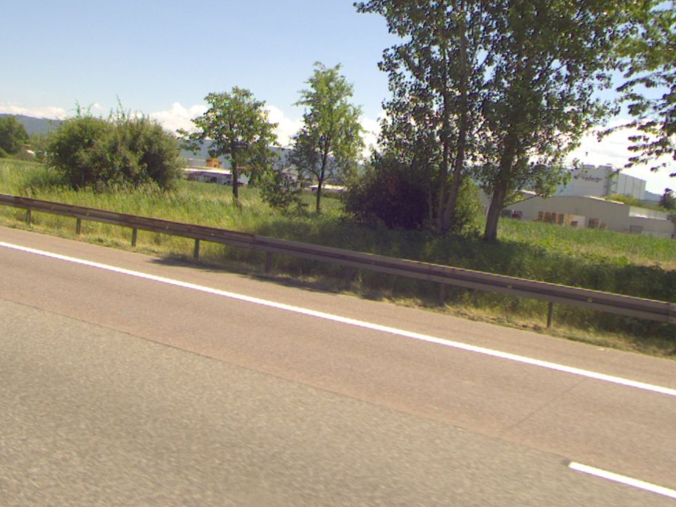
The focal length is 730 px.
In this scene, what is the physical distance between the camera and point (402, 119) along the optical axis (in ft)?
65.2

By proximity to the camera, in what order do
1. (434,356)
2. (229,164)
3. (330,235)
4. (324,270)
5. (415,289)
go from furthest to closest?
(229,164) → (330,235) → (324,270) → (415,289) → (434,356)

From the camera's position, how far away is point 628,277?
15748 mm

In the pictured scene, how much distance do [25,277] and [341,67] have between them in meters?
15.0

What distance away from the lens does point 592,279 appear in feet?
51.1

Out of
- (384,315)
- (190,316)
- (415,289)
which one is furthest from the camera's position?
(415,289)

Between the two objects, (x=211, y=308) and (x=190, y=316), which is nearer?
(x=190, y=316)

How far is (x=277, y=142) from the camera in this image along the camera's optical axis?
23.8 m

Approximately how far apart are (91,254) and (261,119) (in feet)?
35.5

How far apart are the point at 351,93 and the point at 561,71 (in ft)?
28.3

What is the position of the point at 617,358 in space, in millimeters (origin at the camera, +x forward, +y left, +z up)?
(10481, -3926, -1408)

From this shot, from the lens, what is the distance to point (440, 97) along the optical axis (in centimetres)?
2013

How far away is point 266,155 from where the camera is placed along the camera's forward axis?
23.6m

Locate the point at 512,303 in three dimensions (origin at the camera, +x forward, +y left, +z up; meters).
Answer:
(14.78, -3.49, -0.96)

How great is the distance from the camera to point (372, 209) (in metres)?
20.3

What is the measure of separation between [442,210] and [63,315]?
1263 centimetres

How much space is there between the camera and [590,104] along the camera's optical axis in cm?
1826

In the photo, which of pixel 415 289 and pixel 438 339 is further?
pixel 415 289

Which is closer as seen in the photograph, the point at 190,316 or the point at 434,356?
the point at 434,356

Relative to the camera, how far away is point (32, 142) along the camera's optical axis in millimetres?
24708

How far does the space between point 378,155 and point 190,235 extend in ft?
22.2

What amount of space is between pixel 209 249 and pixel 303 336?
10.3 metres

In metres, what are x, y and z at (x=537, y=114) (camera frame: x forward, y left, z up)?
(16.75, -4.59, 3.10)
